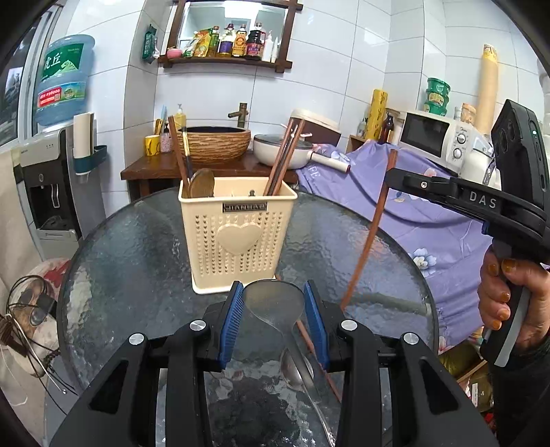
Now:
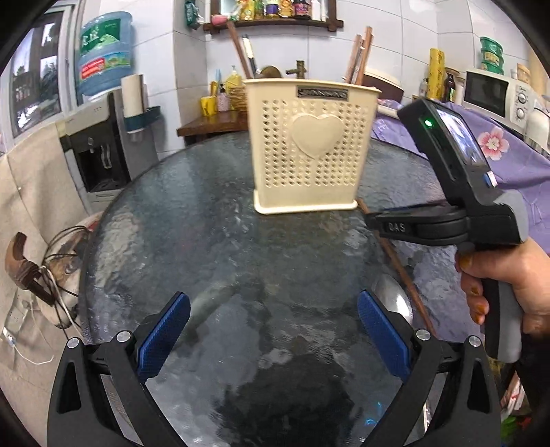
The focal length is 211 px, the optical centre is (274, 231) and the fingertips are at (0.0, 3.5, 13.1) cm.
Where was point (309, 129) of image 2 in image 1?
[232, 236]
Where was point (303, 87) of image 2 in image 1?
[228, 204]
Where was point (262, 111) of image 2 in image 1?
[195, 224]
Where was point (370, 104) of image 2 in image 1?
[286, 209]
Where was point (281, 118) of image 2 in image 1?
[210, 228]
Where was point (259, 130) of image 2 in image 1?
[192, 238]
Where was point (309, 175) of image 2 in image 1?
[234, 266]
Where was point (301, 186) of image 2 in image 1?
[228, 273]
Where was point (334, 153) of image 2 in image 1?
[254, 249]
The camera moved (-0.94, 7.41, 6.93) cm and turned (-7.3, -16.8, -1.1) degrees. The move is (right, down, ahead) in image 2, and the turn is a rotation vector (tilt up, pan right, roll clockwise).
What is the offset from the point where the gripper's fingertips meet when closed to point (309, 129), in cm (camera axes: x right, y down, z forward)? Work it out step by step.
Match in image 1: (232, 236)
Lens distortion: too large to triangulate
Depth ≈ 19.2 cm
Right of the camera ≈ 3.5 cm
Down from the camera ≈ -10.2 cm
From the fingertips = (right, down, depth) - fingertips = (3.5, -10.2, 19.2) - (0.0, 3.5, 13.1) = (3.5, -13.7, 6.1) cm
Between the fingers? no
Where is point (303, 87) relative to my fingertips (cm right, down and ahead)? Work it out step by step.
Match in image 1: (228, 204)
Lens distortion: too large to triangulate
Depth ≈ 16.3 cm
Right of the camera ≈ 2.7 cm
Down from the camera ≈ -13.5 cm
From the fingertips = (right, down, depth) - fingertips = (2.7, -13.5, 16.3) - (0.0, 3.5, 13.1) = (2.7, -17.0, 3.2) cm
Between the fingers? no
